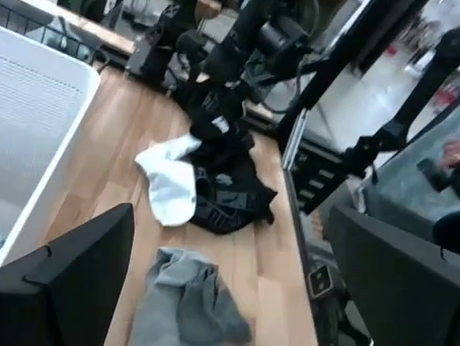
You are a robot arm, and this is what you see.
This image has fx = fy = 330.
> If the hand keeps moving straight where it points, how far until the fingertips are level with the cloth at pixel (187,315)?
Approximately 20.6 centimeters
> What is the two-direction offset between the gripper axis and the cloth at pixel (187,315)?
Left 2.5 centimeters, then down 24.1 centimeters
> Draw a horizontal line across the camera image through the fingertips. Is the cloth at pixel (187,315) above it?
No
